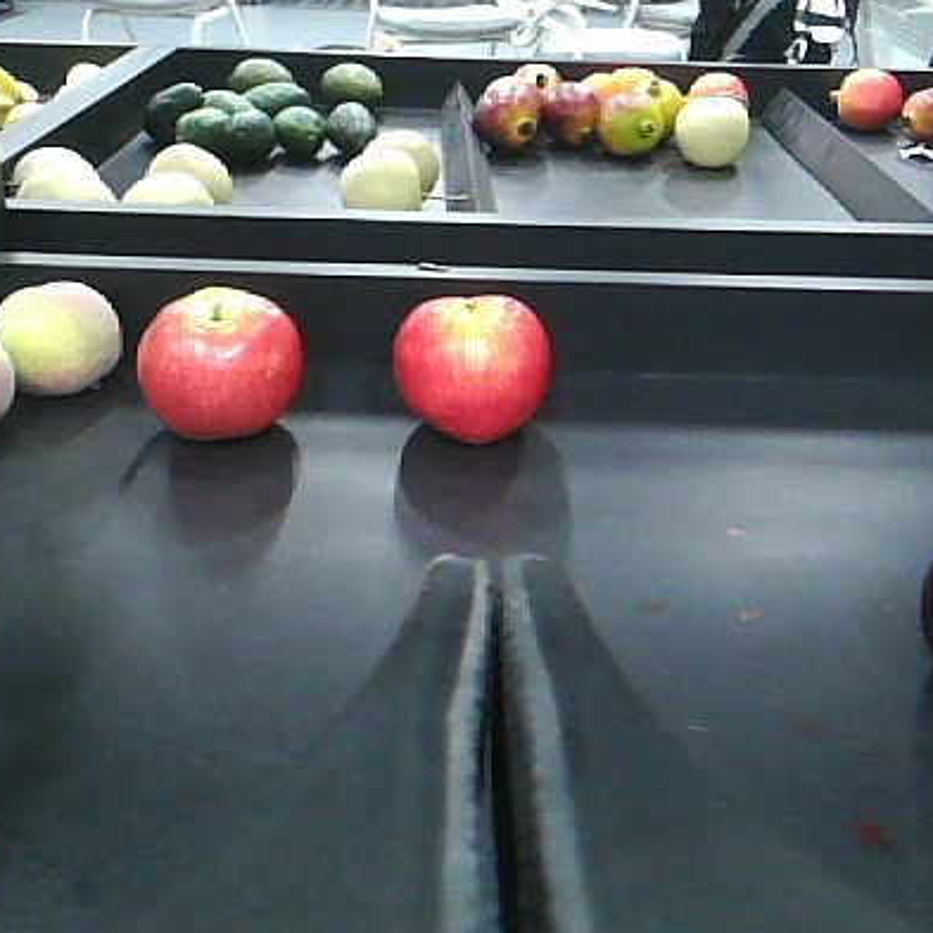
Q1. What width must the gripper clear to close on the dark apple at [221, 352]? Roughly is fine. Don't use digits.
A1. ten centimetres

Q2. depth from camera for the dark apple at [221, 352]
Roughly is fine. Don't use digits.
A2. sixty-nine centimetres

